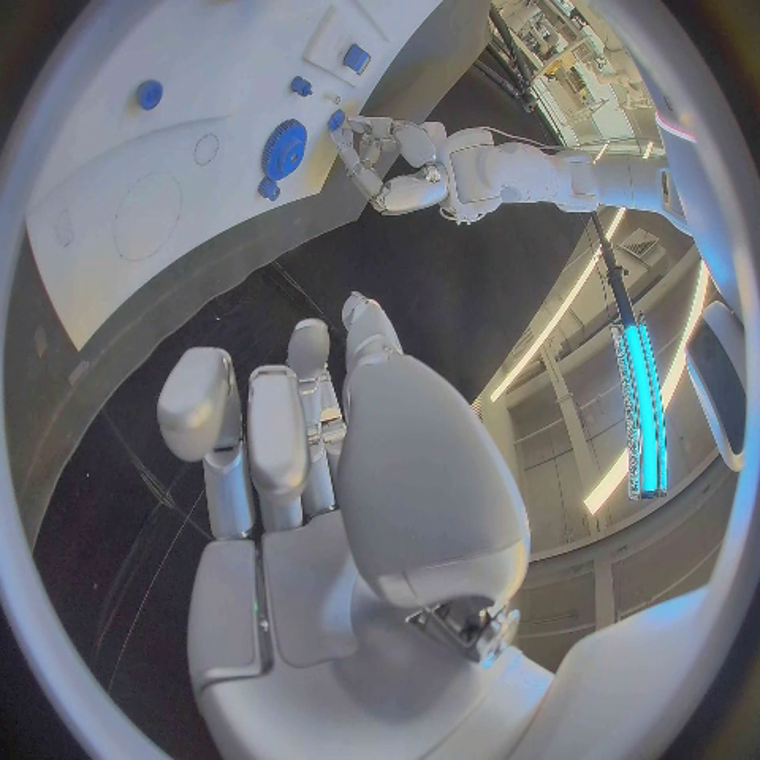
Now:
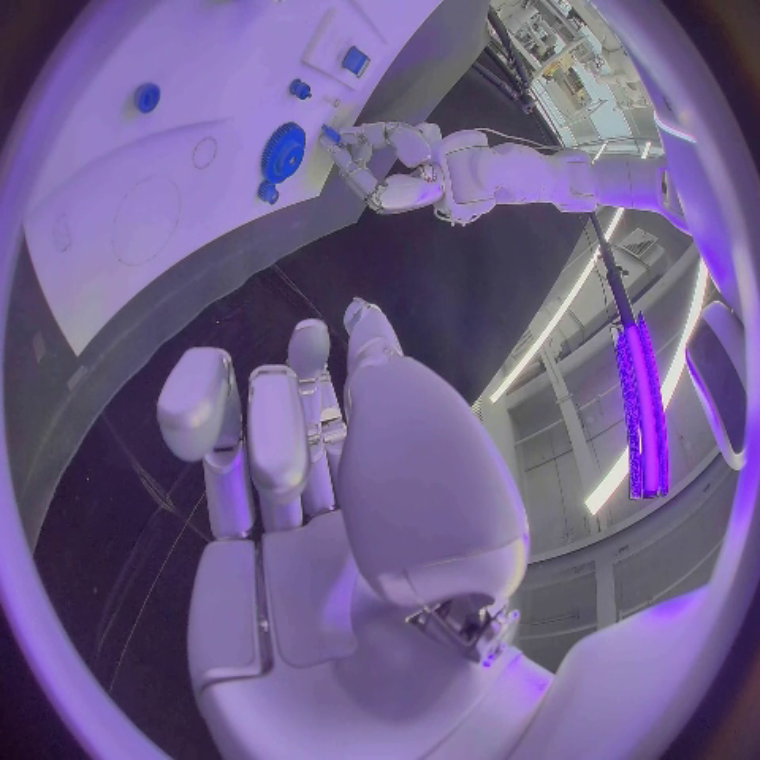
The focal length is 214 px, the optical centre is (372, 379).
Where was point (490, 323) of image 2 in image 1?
[490, 322]
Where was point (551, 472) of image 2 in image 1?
[551, 471]
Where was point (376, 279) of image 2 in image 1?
[376, 276]
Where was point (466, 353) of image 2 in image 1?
[466, 352]
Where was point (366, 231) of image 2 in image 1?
[367, 230]
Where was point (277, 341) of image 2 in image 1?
[277, 339]
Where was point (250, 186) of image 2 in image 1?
[251, 182]
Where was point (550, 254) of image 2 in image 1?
[551, 253]
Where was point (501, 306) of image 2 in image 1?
[501, 304]
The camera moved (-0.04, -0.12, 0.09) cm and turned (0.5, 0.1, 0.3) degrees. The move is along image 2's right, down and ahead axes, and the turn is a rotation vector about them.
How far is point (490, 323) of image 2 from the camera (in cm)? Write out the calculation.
In image 1: (490, 322)
Lens distortion: too large to triangulate
Depth by eye ~ 121.6 cm
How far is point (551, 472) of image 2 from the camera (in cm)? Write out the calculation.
In image 1: (551, 471)
Lens distortion: too large to triangulate
Depth by eye ~ 209.3 cm
